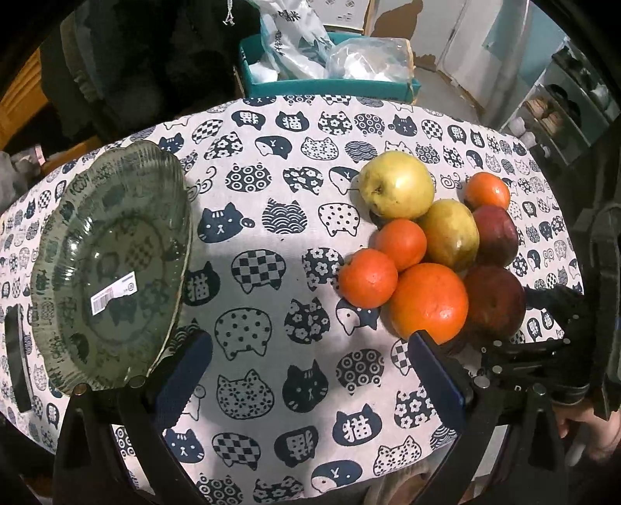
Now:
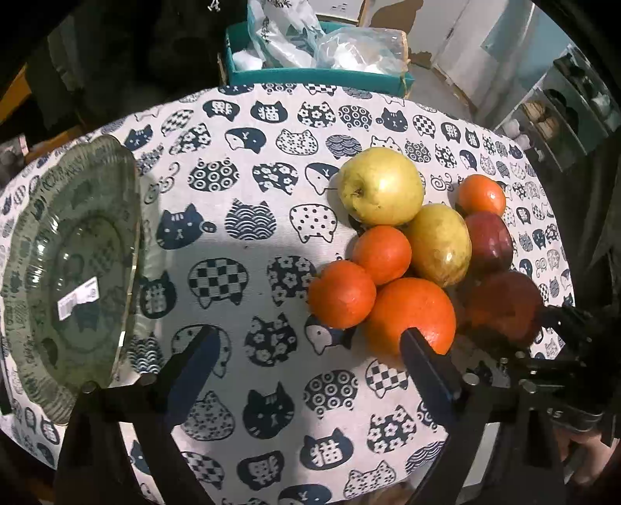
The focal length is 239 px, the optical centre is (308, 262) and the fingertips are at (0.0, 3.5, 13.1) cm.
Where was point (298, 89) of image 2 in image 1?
[316, 100]
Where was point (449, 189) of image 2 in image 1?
[458, 187]
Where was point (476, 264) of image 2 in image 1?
[483, 250]
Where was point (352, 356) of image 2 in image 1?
[379, 335]
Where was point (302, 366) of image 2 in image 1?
[334, 345]
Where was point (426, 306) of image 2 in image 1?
[441, 287]
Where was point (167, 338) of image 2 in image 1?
[211, 322]
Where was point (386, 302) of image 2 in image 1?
[407, 285]
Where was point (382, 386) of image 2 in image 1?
[406, 364]
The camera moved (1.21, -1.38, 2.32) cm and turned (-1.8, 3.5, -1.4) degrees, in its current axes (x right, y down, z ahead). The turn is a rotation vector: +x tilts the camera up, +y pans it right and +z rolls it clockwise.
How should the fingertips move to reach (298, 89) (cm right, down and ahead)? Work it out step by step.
Match in image 1: (316, 100)
Lens distortion: too large to triangulate
Depth ≈ 21.9 cm
Right of the camera ≈ -1.2 cm
Down from the camera ≈ -19.5 cm
Offset = (right, down, depth) - fingertips = (-1.2, -19.5, 21.9) - (0.0, 3.5, 13.1) = (-1.2, -23.0, 8.8) cm
Would the fingertips close on that exact spot? no
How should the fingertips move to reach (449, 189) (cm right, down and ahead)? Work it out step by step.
Match in image 1: (458, 187)
Lens distortion: too large to triangulate
Depth ≈ 25.0 cm
Right of the camera ≈ 17.5 cm
Down from the camera ≈ -9.0 cm
Offset = (right, down, depth) - fingertips = (17.5, -9.0, 25.0) - (0.0, 3.5, 13.1) = (17.5, -12.5, 11.9) cm
Would the fingertips close on that exact spot? no
